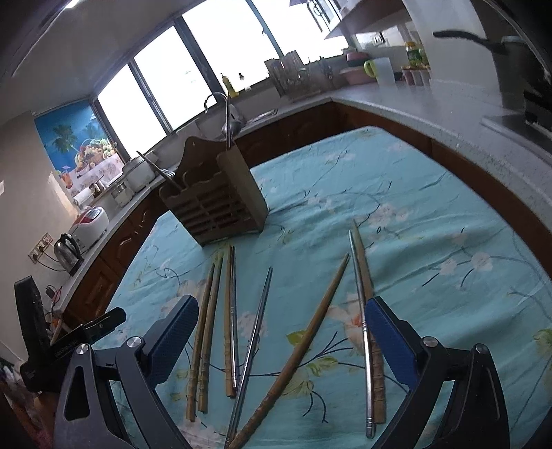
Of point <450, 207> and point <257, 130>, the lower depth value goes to point <450, 207>.
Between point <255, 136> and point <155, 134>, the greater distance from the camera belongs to point <155, 134>.
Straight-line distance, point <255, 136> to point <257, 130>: 4.5 cm.
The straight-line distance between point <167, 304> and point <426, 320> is 35.2 cm.
